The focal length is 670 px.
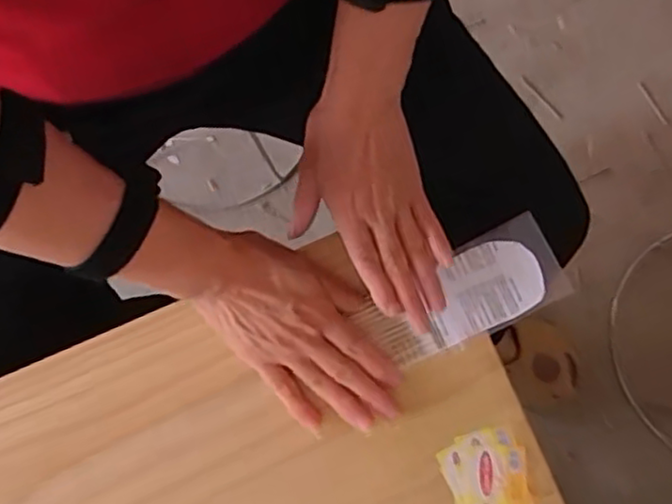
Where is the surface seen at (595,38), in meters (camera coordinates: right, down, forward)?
(0.413, -0.340, 1.025)

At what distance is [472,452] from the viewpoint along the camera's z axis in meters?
0.487

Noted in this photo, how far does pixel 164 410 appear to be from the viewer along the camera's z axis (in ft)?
1.638

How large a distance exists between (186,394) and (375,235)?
0.180 m

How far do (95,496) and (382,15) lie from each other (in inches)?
14.86

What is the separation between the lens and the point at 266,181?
3.273 ft

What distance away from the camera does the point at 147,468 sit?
49.3 centimetres

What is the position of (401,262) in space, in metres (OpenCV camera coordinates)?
(0.046, 0.007, 0.465)

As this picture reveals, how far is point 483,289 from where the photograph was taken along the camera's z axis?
495mm

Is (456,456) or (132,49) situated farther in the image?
(456,456)

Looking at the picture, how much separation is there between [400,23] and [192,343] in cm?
27.1

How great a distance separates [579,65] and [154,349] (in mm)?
818

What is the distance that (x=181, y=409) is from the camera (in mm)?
499

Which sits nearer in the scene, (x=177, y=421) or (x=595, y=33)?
(x=177, y=421)

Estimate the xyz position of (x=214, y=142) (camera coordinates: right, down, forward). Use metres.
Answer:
(-0.180, -0.165, 0.999)

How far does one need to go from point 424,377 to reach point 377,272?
87 millimetres

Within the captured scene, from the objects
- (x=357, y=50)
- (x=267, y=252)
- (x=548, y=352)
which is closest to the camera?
(x=357, y=50)

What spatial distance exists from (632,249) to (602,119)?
20.4cm

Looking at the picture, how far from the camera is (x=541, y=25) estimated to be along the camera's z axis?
103.1 cm

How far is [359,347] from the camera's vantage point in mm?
475

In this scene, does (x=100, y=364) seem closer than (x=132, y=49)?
No

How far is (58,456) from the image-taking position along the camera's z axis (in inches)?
19.35

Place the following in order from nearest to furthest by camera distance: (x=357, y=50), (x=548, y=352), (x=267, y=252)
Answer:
1. (x=357, y=50)
2. (x=267, y=252)
3. (x=548, y=352)
